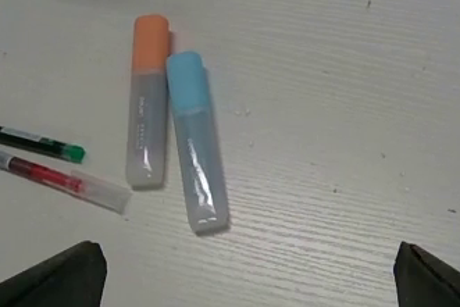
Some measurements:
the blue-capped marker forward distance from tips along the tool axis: 16 centimeters
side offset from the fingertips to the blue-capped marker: left 4 centimeters
